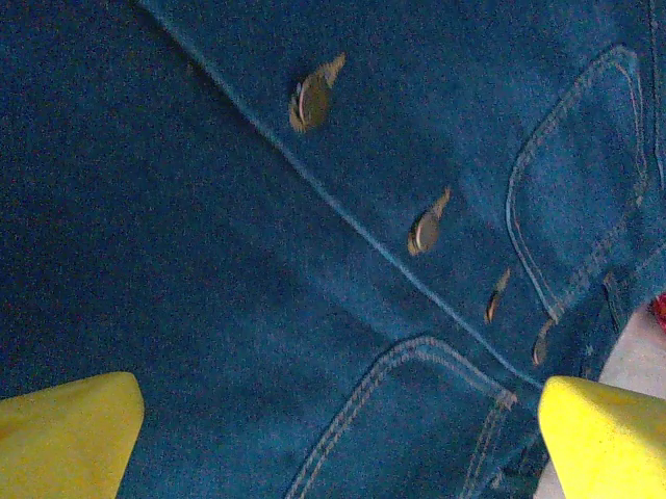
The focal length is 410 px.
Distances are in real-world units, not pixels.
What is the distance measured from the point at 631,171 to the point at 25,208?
32.8cm

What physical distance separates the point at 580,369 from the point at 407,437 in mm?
178

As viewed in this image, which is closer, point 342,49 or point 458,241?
point 342,49

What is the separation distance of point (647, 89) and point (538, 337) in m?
0.171

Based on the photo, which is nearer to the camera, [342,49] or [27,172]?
[27,172]

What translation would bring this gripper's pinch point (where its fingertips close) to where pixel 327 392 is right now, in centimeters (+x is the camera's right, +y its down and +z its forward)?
(-0.4, 2.6, 7.6)

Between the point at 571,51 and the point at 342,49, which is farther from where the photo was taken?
the point at 571,51

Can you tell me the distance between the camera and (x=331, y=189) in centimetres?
14.5

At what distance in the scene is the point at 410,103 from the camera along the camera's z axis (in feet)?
0.507

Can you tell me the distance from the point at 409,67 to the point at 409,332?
11.4 centimetres

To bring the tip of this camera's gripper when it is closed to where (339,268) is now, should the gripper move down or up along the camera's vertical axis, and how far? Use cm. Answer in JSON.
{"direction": "up", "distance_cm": 2.7}

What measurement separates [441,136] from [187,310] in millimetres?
119

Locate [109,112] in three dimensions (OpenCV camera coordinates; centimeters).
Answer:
(-5.8, -3.5, 10.4)

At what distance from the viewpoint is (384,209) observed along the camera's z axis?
0.161 meters

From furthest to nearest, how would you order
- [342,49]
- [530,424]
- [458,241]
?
[530,424] > [458,241] > [342,49]

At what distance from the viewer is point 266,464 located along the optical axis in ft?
0.532

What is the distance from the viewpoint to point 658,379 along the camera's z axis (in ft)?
1.513

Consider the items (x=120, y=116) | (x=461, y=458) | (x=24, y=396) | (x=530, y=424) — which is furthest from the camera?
(x=530, y=424)

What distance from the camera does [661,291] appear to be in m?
0.352

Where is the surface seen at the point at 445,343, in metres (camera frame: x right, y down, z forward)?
(0.058, 0.049, 0.207)

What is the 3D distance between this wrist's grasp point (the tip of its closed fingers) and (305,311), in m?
0.062

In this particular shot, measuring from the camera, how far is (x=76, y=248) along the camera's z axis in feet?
0.354

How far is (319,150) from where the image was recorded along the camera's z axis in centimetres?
13.9

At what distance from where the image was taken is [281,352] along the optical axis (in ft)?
0.497

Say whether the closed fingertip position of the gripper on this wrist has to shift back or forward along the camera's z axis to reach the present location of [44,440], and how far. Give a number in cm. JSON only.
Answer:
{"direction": "back", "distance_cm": 2.7}

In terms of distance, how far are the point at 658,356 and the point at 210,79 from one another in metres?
0.534

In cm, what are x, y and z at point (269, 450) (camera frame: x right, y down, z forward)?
(-2.6, 8.1, 16.1)
